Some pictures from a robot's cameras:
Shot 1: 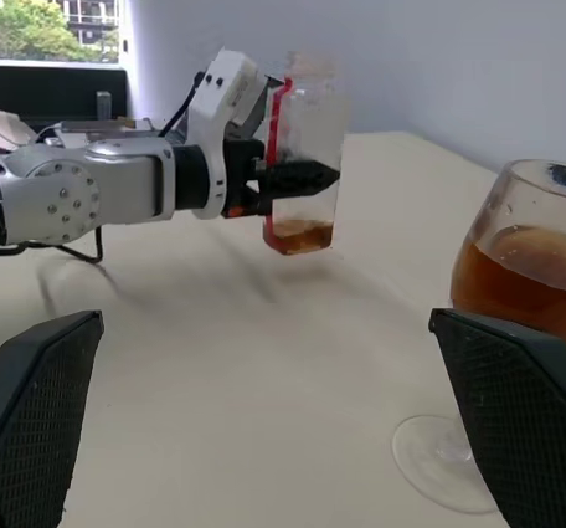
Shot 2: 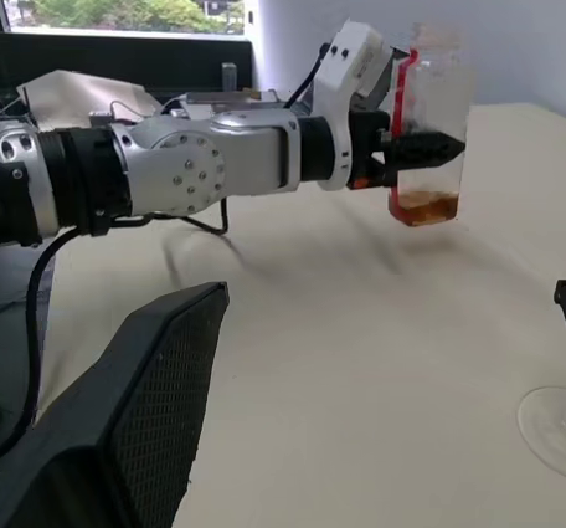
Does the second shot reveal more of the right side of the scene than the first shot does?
no
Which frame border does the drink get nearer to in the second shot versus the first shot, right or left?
right
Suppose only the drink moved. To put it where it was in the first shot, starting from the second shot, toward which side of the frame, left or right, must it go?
left
